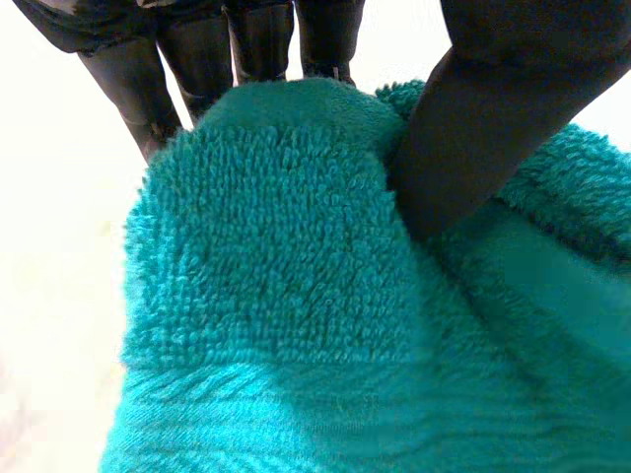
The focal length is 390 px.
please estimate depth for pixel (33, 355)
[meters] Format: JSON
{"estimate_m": 0.47}

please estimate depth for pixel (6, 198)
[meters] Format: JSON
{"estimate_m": 0.49}

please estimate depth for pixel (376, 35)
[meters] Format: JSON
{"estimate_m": 0.66}

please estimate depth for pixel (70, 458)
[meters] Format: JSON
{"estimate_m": 0.46}

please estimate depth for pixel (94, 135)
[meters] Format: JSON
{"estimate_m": 0.52}

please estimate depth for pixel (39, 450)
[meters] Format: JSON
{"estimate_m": 0.46}

